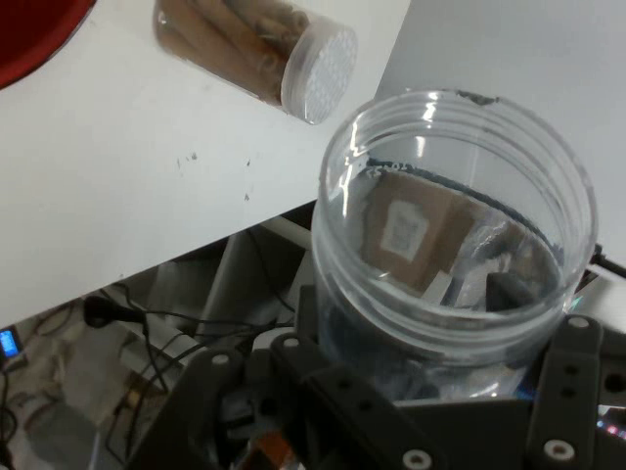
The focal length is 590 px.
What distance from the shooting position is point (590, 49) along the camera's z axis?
79.9cm

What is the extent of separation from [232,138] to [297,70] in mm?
206

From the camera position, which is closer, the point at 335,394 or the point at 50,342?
the point at 335,394

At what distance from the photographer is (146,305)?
5.144 ft

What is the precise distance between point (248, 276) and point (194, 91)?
107.5cm

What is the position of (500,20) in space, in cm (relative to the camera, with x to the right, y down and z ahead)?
(26.0, -30.0, 83.3)

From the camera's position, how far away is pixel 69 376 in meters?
1.478

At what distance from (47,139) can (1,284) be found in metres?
0.100

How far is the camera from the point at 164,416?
0.115 metres

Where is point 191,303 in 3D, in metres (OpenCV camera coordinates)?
(-0.342, 0.191, 1.651)

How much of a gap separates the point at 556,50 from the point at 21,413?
52.37 inches

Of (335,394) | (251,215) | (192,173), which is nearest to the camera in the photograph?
(335,394)

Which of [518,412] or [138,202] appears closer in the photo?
[518,412]

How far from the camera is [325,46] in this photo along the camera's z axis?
348mm

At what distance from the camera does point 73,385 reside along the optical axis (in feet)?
4.957

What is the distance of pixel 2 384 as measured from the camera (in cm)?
127.1

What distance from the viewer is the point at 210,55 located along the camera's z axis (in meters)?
0.379

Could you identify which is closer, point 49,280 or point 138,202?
point 49,280

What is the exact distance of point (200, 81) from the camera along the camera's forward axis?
1.516ft

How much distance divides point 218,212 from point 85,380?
1.146 meters

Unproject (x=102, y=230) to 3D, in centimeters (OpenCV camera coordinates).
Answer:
(-15.8, -0.3, 44.3)

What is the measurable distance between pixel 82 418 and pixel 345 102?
1.267 m

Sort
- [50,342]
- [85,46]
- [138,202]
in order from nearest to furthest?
1. [85,46]
2. [138,202]
3. [50,342]
